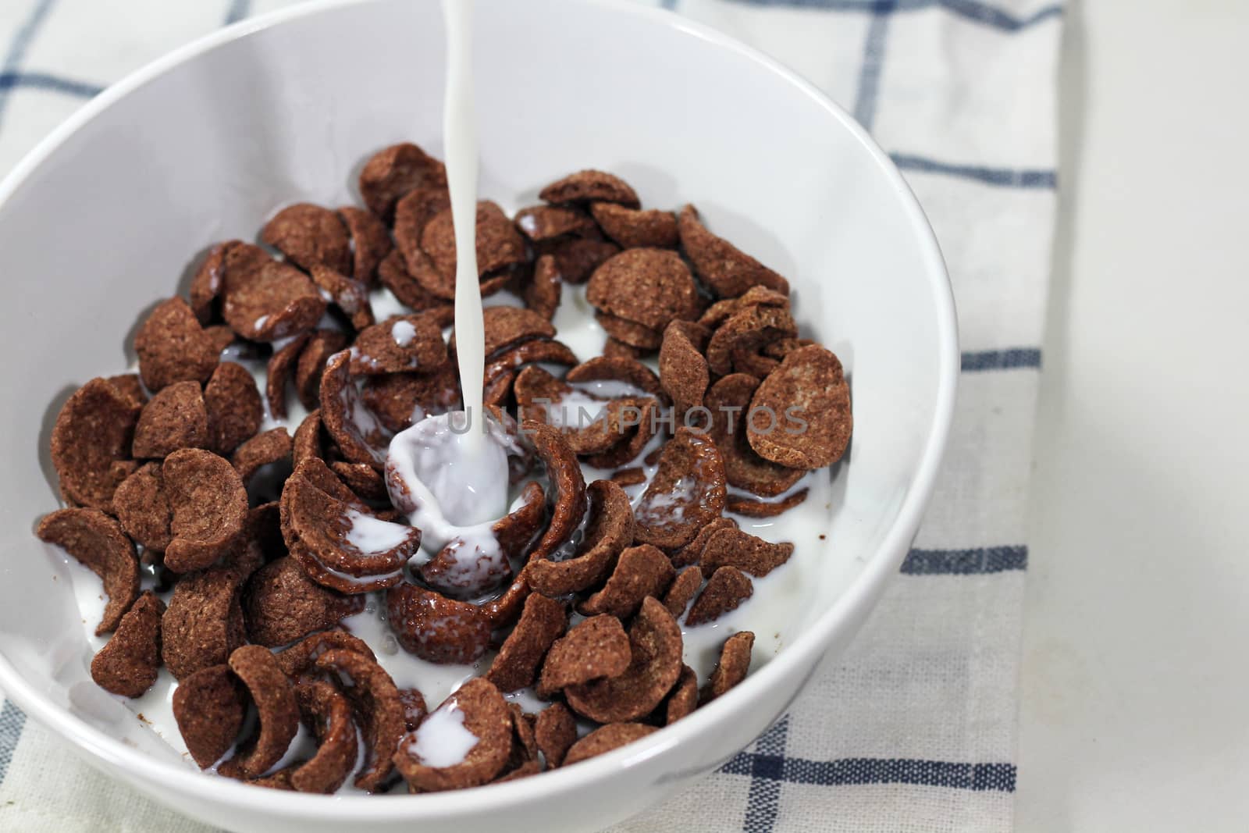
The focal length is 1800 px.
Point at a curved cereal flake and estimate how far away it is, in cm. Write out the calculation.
Position in the image: (368, 710)
Edge pixels: (353, 651), (385, 781)
Size in pixels = sqrt((385 - 353)**2 + (781 - 651)**2) = 134 px
True size ~ 1.9 cm
Distance from the camera = focal length * true size / size in pixels = 1800 * 1.9 / 134 = 25.5 cm
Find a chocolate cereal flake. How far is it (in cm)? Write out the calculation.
Position in the image: (97, 555)
Edge pixels: (65, 510), (130, 605)
Size in pixels = sqrt((130 - 65)**2 + (605 - 510)**2) = 115 px
True size ~ 1.8 cm
Distance from the camera = focal length * true size / size in pixels = 1800 * 1.8 / 115 = 28.2 cm
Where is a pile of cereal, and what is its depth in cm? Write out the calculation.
Position in the image: (356, 512)
Edge pixels: (100, 574), (837, 375)
Size in pixels = sqrt((837 - 100)**2 + (574 - 375)**2) = 763 px
True size ~ 12.2 cm
Distance from the camera = focal length * true size / size in pixels = 1800 * 12.2 / 763 = 28.8 cm
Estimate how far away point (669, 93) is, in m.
0.323
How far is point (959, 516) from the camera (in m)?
0.315
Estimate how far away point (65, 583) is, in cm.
28.5
